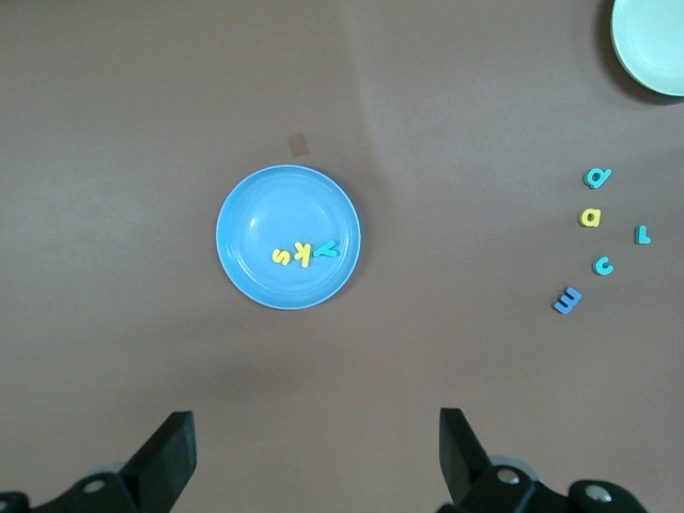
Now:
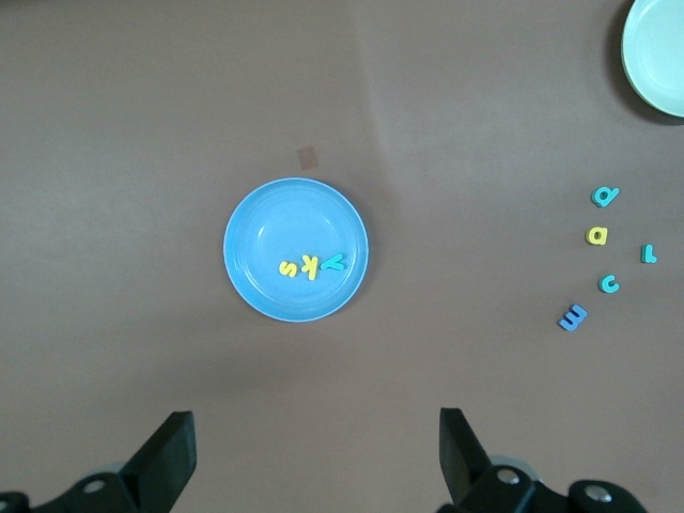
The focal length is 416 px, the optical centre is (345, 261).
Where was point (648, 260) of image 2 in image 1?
[641, 241]
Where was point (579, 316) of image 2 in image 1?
[574, 299]
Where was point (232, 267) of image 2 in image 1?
[225, 256]
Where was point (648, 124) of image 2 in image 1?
[639, 104]
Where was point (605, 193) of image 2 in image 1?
[597, 175]
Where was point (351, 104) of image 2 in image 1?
[340, 90]
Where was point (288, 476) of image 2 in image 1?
[285, 464]
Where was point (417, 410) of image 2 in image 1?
[413, 396]
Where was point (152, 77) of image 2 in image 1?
[141, 67]
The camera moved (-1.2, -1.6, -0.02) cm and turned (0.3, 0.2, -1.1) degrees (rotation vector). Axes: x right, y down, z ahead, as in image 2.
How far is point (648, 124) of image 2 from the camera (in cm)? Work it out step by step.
Same point in image 1: (639, 104)
Lens distortion: small
Without the rotation = (639, 104) rotated by (-0.3, -0.2, 1.1) degrees = (639, 112)
Disparity in y = 112 - 124 = -12 px
Pixels from centre = 112 - 261 = -149 px
Depth = (focal length × move down - pixels from centre × move ahead) / disparity = (416 × (-1.6) - (-149) × (-0.02)) / (-12) = (-665.6 - 2.98) / (-12) = -668.58 / (-12) = 55.7 cm
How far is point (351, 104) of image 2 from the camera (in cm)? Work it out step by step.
Same point in image 1: (340, 90)
Lens distortion: small
Without the rotation = (340, 90) rotated by (-0.3, -0.2, 1.1) degrees = (342, 92)
Disparity in y = 92 - 104 = -12 px
Pixels from centre = 92 - 261 = -169 px
Depth = (focal length × move down - pixels from centre × move ahead) / disparity = (416 × (-1.6) - (-169) × (-0.02)) / (-12) = (-665.6 - 3.38) / (-12) = -668.98 / (-12) = 55.7 cm
